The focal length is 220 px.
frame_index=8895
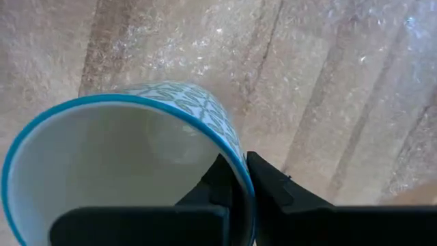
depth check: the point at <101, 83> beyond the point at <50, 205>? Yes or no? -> yes
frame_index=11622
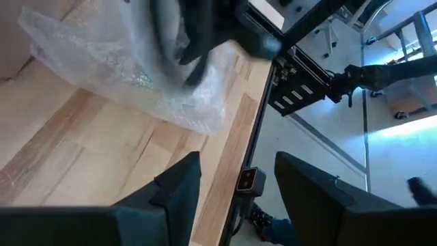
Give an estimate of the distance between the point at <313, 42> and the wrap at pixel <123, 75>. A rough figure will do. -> Looks like 244 centimetres.
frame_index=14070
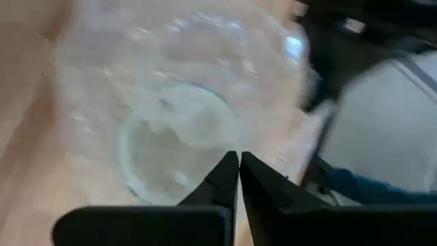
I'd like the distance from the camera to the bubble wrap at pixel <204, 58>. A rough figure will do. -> Maybe 25 centimetres.
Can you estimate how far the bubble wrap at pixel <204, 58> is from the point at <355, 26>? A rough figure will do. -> It's about 15 centimetres.
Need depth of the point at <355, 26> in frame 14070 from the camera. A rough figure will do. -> About 15 centimetres from the camera.
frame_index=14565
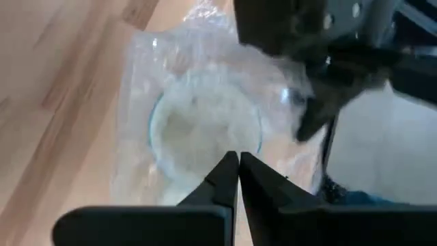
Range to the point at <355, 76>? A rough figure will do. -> I'd say 16 centimetres.
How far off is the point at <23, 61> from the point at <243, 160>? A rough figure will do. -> approx 25 centimetres
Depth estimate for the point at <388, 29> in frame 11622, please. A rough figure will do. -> I'd say 302 centimetres.
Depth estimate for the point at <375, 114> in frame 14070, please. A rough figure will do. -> Around 148 centimetres.
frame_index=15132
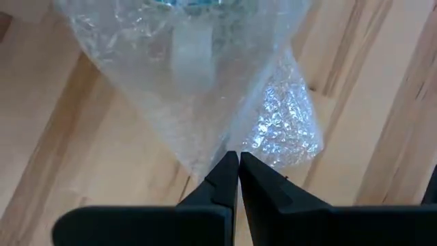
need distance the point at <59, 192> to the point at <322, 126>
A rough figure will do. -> 23 centimetres or so.
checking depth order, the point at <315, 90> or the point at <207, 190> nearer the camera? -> The point at <207, 190> is closest.
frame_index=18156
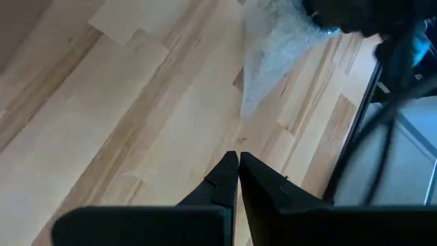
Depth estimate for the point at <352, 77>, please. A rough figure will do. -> I'd estimate 39 centimetres.
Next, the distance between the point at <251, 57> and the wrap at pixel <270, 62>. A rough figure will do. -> Best guess: 3 centimetres.
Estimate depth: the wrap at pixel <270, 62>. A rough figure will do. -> That's 32 centimetres.
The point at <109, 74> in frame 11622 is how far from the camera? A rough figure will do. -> It's roughly 37 centimetres from the lens.
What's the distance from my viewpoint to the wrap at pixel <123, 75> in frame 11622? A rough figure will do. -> Its depth is about 38 centimetres.
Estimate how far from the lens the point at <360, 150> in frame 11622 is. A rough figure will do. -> The depth is 220 centimetres.
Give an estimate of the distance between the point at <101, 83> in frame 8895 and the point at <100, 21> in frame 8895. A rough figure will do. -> My estimate is 5 centimetres.
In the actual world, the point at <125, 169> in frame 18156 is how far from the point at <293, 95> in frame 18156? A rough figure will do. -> About 26 centimetres.
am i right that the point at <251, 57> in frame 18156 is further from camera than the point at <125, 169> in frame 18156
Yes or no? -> yes
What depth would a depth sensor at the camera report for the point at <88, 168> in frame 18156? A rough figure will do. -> Roughly 24 centimetres.
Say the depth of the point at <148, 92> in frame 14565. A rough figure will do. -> The depth is 20 centimetres.
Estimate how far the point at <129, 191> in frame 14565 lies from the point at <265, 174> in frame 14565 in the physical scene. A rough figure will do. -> roughly 20 centimetres
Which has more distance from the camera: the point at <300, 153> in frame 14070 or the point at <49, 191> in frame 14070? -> That would be the point at <300, 153> in frame 14070.
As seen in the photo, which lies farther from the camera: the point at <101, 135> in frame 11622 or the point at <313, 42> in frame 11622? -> My answer is the point at <313, 42> in frame 11622.
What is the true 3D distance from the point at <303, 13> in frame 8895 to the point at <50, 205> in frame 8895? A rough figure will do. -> I'd say 19 centimetres.
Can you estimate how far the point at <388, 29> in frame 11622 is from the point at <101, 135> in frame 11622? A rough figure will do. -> About 391 centimetres apart.
